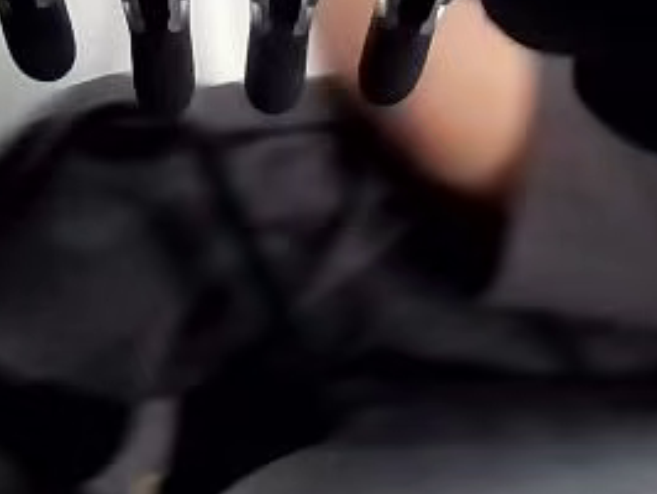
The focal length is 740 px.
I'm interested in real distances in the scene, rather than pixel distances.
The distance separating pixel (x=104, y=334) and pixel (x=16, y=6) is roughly 303 mm.
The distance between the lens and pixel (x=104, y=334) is 430 mm.
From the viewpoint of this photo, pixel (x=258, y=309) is 442 mm away.
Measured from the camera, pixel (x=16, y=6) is 152 mm away.
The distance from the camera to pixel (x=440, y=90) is 421 mm.
